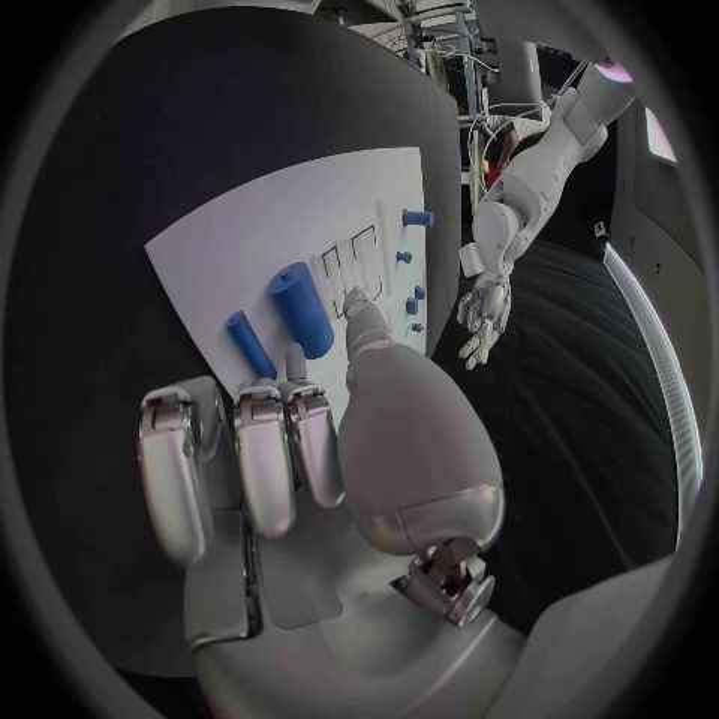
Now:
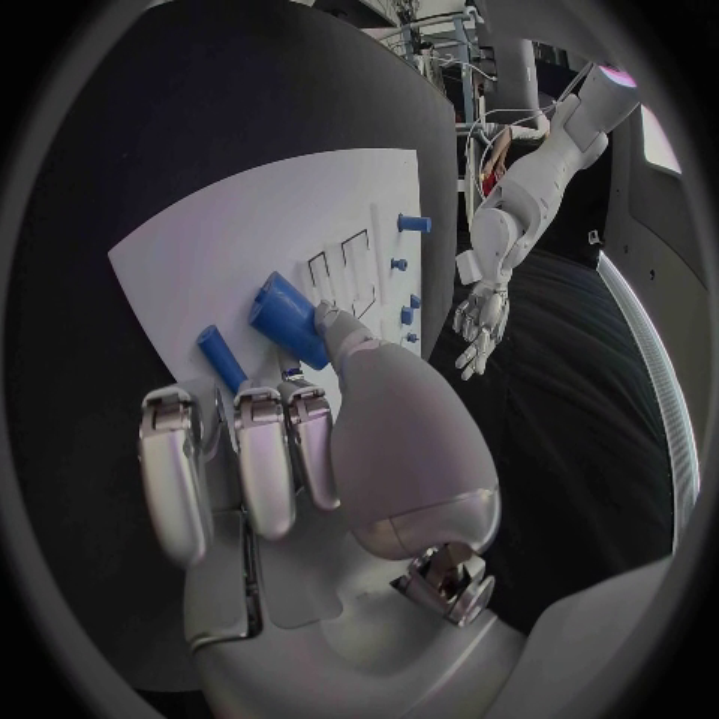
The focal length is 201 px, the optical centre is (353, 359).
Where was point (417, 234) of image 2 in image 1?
[421, 228]
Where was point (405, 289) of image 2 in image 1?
[410, 281]
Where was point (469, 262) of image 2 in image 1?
[472, 255]
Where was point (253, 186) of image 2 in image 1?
[273, 188]
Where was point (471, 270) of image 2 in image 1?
[473, 262]
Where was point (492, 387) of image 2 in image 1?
[496, 378]
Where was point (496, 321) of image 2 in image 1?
[499, 311]
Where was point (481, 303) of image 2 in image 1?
[484, 294]
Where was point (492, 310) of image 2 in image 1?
[494, 301]
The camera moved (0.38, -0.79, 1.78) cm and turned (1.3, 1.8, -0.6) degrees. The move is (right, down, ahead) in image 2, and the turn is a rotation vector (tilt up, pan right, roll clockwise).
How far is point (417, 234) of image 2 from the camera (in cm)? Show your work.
Match in image 1: (421, 228)
Lens distortion: too large to triangulate
Depth by eye ~ 31.9 cm
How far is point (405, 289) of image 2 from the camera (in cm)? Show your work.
Match in image 1: (410, 281)
Lens distortion: too large to triangulate
Depth by eye ~ 31.9 cm
